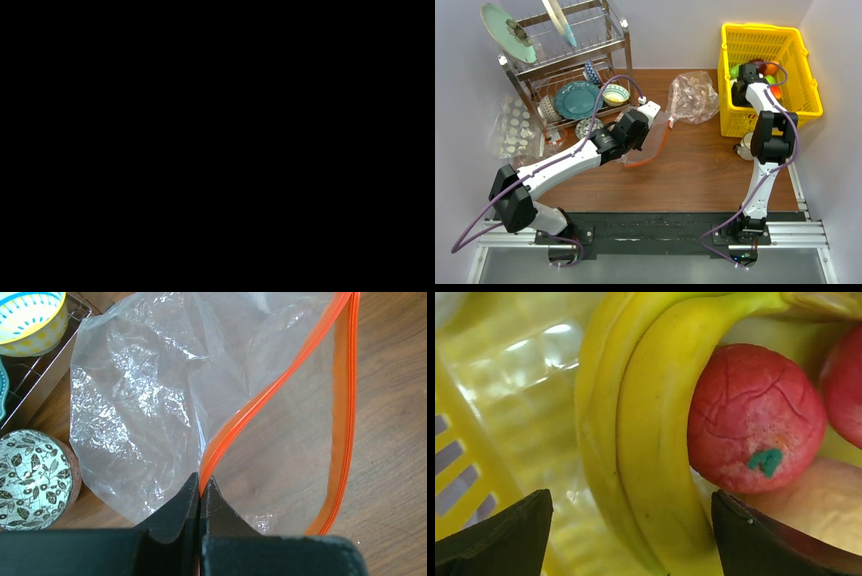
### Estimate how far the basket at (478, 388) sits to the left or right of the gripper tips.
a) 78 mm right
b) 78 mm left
b) 78 mm left

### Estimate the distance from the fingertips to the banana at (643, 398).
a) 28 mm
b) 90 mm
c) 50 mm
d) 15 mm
c) 50 mm

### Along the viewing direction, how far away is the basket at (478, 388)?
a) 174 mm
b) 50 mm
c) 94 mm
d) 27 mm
a) 174 mm

